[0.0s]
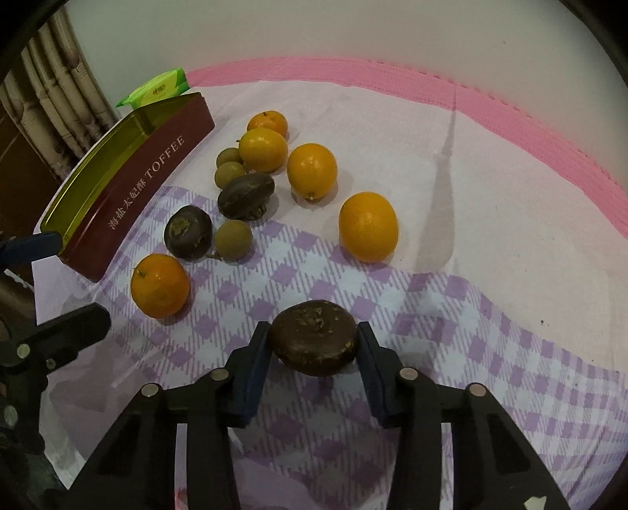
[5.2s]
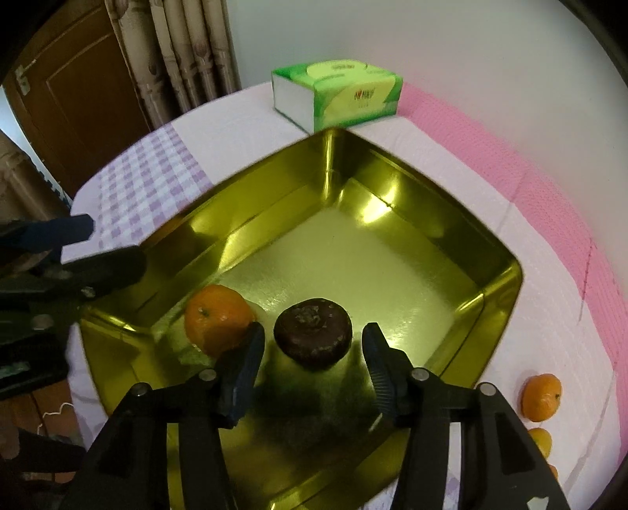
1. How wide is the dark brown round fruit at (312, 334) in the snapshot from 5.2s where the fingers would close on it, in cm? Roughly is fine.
4 cm
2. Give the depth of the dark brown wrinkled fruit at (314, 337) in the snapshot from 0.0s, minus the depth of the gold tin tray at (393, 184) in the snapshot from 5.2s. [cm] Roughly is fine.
-7 cm
